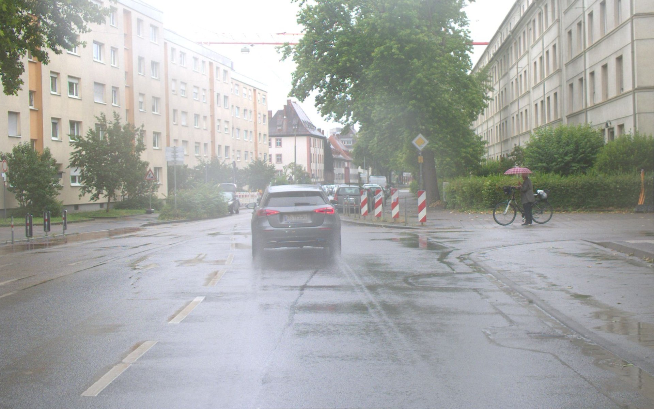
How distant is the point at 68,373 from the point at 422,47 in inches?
2111

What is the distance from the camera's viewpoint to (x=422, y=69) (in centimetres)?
6261

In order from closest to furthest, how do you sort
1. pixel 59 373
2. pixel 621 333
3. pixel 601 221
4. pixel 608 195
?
pixel 59 373, pixel 621 333, pixel 601 221, pixel 608 195

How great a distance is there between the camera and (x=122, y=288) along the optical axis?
18.0 metres

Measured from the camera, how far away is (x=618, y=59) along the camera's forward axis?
5419 centimetres

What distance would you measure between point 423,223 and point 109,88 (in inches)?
1817

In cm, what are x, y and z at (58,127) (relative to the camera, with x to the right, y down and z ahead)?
(-1581, -430, 6923)

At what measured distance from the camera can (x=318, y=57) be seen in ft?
210

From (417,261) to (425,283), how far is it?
738 mm

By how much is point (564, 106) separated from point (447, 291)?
39367 millimetres

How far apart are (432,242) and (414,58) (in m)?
26.8

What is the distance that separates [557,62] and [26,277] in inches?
2428

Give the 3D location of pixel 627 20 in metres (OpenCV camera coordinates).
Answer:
(13.55, -7.98, 52.28)

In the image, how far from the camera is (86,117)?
74006 millimetres

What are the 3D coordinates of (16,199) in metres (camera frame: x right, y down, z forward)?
(-16.60, -0.06, 62.81)

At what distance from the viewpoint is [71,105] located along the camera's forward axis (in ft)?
234

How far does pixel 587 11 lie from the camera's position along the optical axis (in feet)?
206

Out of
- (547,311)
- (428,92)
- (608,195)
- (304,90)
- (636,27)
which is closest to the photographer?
(547,311)

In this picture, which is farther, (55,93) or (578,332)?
(55,93)

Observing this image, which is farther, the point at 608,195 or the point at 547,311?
the point at 608,195

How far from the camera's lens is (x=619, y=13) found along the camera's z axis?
53.9m

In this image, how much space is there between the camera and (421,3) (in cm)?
6207

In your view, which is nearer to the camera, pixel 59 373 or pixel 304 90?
pixel 59 373
